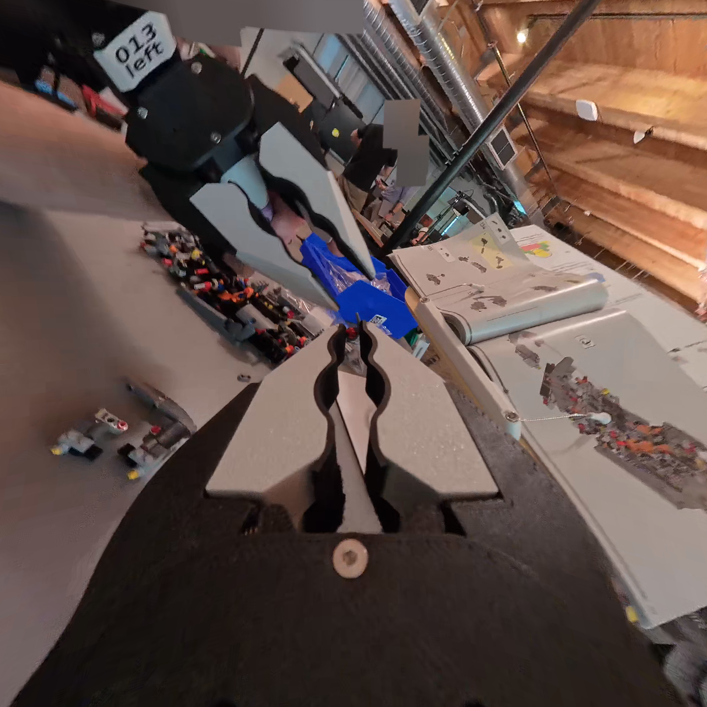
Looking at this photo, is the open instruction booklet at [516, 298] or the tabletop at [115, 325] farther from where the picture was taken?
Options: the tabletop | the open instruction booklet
the open instruction booklet
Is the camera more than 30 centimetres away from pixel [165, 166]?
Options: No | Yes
No
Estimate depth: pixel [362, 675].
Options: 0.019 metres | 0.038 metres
0.038 metres
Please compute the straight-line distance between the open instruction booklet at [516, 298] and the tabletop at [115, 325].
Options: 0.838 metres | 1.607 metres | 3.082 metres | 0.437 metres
0.437 metres
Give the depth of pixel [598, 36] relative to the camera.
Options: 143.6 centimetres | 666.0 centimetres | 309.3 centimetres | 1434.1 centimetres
309.3 centimetres
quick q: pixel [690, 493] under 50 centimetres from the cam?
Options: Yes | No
Yes
